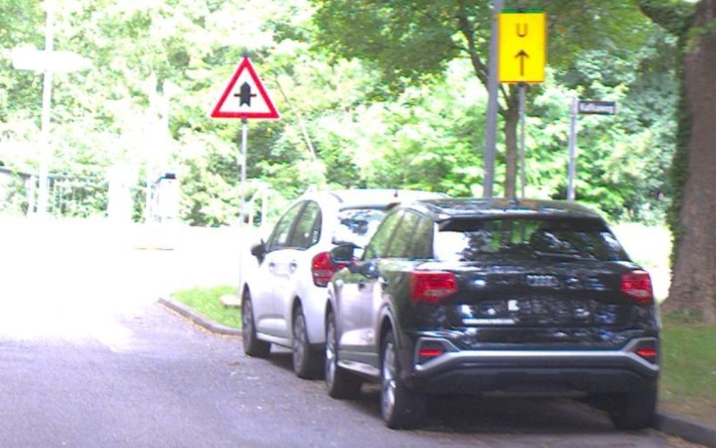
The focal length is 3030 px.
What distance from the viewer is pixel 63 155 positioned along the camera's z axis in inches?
2434

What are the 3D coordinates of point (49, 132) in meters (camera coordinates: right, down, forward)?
(-7.38, -2.20, 72.35)

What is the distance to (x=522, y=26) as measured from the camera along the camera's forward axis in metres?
32.8

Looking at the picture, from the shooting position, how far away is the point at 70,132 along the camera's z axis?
7565cm

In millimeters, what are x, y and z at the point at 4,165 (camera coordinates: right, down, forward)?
(-7941, -1300, 67841)

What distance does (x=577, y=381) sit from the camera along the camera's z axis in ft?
63.6

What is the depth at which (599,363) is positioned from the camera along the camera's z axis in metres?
19.3

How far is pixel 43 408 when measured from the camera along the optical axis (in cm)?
2132

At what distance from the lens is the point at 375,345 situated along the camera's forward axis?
21.6m

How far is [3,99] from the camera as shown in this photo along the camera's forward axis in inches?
2882

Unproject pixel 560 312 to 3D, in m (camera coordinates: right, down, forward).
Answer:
(1.29, 0.56, 19.37)

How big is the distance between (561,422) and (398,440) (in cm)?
179

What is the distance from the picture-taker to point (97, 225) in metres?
58.3
